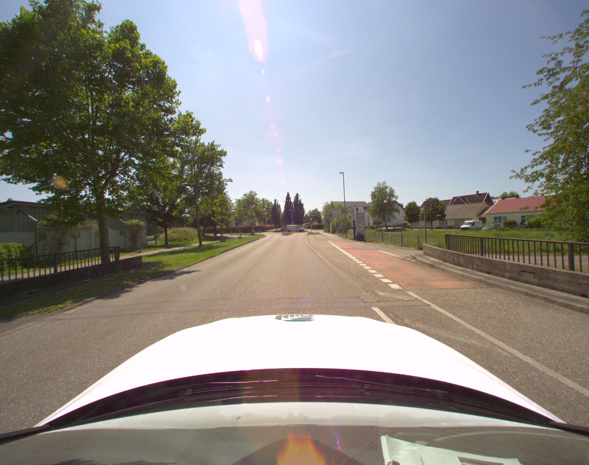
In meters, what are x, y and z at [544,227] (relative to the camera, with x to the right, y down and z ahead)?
(7.63, -0.17, 7.30)

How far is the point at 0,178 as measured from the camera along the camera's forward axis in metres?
11.1

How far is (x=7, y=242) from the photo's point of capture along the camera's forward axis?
15.4 m

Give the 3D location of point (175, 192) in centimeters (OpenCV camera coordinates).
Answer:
(-1319, -437, 2579)

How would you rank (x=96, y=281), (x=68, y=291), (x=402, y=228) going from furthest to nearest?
(x=402, y=228)
(x=96, y=281)
(x=68, y=291)

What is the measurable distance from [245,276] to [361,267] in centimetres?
418

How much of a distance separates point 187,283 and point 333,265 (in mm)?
5243

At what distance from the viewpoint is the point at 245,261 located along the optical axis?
11074 mm

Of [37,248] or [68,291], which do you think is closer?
[68,291]

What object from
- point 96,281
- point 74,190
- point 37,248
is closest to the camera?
point 96,281

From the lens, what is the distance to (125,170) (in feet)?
46.9

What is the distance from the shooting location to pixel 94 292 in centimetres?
606

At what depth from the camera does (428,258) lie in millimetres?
9408

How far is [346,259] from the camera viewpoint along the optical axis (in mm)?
10681

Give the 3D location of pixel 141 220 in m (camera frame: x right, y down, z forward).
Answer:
(-18.62, -1.49, 28.45)

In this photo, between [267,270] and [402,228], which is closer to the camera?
[267,270]

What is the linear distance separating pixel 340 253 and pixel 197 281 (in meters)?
8.24

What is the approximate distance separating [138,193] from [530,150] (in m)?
21.6

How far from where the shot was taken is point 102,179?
457 inches

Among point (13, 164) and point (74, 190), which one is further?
point (13, 164)

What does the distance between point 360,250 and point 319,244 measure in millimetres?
5620

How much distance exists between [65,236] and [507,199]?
262 ft

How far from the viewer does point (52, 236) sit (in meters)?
16.3
